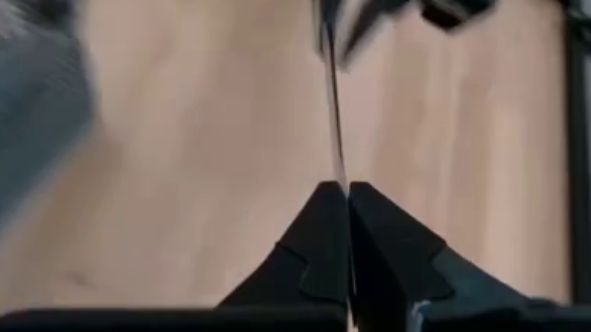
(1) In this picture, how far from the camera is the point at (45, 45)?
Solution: 312 mm
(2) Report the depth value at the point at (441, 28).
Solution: 381 mm
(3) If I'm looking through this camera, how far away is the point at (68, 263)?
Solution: 422 mm
